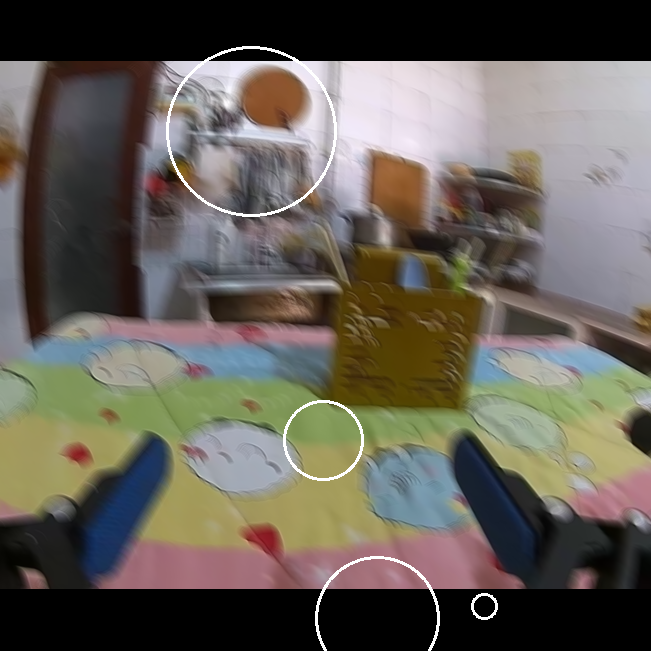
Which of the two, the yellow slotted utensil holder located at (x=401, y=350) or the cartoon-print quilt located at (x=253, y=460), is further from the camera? the yellow slotted utensil holder
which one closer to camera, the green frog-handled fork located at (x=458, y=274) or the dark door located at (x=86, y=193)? the green frog-handled fork
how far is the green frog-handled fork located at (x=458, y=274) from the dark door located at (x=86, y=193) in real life roughly 162.0 cm
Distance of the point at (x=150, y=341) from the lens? roughly 47.1 cm
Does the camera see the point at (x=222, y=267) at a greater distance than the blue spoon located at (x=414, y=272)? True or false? true
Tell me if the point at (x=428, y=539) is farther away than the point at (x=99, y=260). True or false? false
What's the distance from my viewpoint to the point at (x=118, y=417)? roughly 27.1 cm
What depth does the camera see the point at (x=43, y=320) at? roughly 126.2 cm
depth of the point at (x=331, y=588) roughly 14.5 cm
